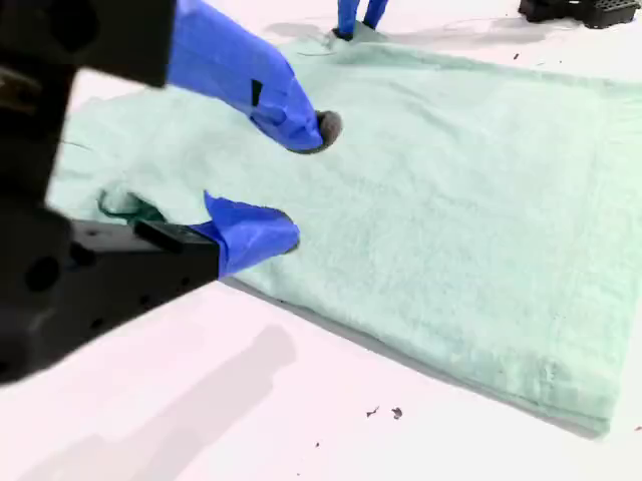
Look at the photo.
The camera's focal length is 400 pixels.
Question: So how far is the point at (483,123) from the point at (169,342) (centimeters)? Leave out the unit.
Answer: 25.1

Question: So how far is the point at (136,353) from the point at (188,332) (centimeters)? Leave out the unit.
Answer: 2.8

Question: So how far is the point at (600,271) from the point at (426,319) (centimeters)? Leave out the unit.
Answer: 9.3

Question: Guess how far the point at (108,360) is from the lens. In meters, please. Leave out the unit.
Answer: 0.207

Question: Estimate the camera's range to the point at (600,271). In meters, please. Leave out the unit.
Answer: 0.201

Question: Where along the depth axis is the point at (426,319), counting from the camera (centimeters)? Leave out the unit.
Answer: 19.8

